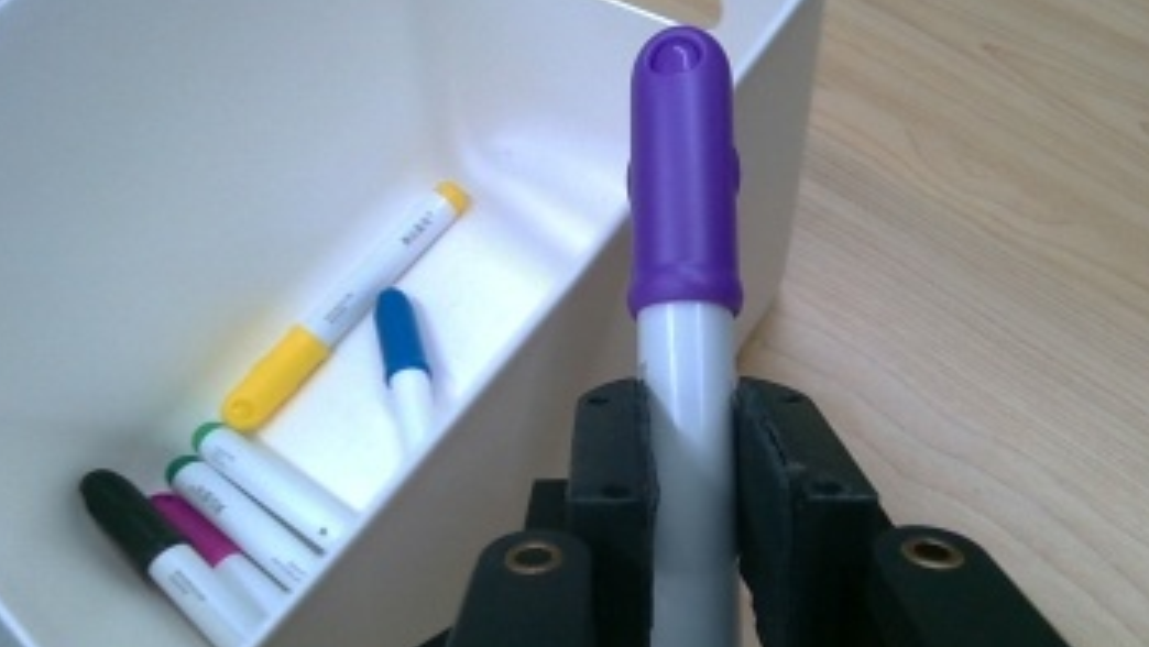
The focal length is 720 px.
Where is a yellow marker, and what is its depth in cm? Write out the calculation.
Location: (275, 377)
Opposite edges: (229, 424), (460, 193)
Size in pixels = sqrt((460 - 229)^2 + (424 - 193)^2) = 327 px
Real size: about 13.4 cm
Distance from the camera = focal length * real size / size in pixels = 720 * 13.4 / 327 = 29.5 cm
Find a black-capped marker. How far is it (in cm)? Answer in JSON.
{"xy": [226, 618], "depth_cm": 23.3}
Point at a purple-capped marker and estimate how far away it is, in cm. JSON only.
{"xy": [681, 173], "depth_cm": 11.0}
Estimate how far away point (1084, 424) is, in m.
0.25
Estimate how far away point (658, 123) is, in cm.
11.5
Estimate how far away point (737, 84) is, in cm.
12.5
